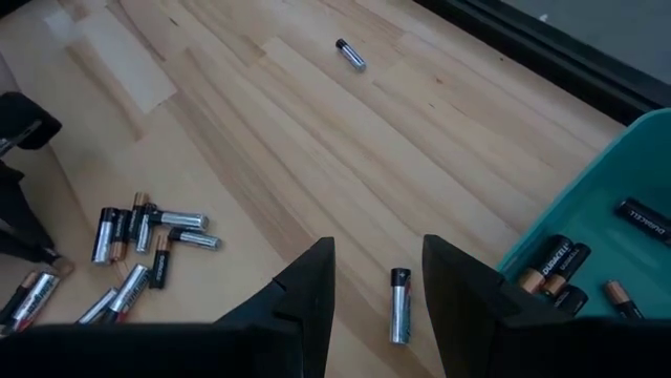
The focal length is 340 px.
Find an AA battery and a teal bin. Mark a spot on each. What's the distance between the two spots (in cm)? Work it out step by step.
AA battery: pixel (399, 326), depth ≈ 22.4 cm
Teal bin: pixel (627, 172), depth ≈ 22.9 cm
Difference across the image ≈ 18.5 cm
Depth difference = 22.9 - 22.4 = 0.5 cm
Total distance = sqrt(difference across the image^2 + depth difference^2) = sqrt(18.5^2 + 0.5^2) = 18.5 cm
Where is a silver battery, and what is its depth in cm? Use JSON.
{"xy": [101, 305], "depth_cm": 26.0}
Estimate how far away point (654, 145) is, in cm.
20.5
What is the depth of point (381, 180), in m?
0.28
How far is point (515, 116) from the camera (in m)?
0.29
